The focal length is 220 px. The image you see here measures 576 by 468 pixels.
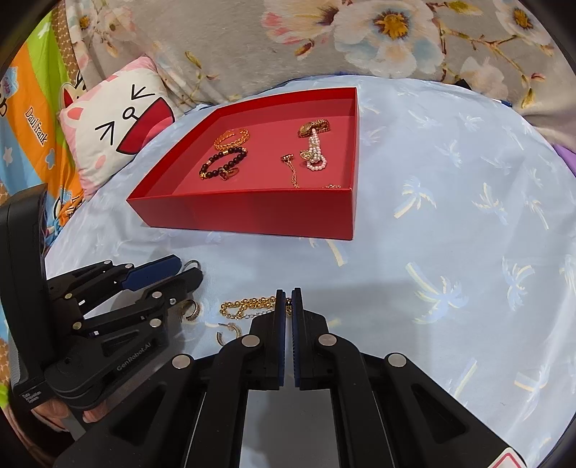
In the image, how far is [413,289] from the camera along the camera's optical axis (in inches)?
5.02

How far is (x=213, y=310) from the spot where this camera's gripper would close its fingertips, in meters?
0.06

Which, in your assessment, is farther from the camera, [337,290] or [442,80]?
[442,80]

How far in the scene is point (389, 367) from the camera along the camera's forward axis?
6.1 cm

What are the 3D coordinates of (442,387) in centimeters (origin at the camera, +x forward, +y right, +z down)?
(8.5, 8.8, 8.4)

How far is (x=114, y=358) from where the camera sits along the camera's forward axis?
68 millimetres

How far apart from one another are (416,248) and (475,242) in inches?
2.21

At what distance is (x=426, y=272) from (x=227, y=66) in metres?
0.59

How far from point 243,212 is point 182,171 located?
183 mm

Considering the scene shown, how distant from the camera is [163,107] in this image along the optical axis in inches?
17.91

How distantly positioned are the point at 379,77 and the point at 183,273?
0.48 metres

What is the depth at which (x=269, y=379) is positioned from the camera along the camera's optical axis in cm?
6.5

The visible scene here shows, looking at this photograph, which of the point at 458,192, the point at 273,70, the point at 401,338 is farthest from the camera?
the point at 273,70

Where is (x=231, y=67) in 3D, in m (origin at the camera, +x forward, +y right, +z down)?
(0.415, -0.145, -0.434)

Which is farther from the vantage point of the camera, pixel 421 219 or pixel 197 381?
pixel 421 219

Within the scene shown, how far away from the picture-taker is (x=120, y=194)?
1.121ft

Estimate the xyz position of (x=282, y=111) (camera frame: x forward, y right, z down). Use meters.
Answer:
(0.313, -0.011, -0.209)

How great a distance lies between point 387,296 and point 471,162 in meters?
0.21

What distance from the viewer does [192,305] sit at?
0.16 m

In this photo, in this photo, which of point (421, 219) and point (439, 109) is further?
point (439, 109)

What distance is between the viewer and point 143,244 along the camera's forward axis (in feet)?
0.73

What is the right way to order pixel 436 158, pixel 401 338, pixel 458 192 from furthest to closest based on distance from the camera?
pixel 436 158
pixel 458 192
pixel 401 338

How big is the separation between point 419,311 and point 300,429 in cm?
10.1

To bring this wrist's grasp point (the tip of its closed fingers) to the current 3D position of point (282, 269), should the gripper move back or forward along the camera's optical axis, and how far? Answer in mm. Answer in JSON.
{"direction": "forward", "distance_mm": 33}

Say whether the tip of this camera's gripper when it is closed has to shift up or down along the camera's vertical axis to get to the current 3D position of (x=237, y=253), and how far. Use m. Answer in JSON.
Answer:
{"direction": "up", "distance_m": 0.027}

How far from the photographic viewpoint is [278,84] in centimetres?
44.7

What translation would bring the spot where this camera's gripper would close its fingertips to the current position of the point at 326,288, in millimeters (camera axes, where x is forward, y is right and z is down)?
(16, 23, -6)
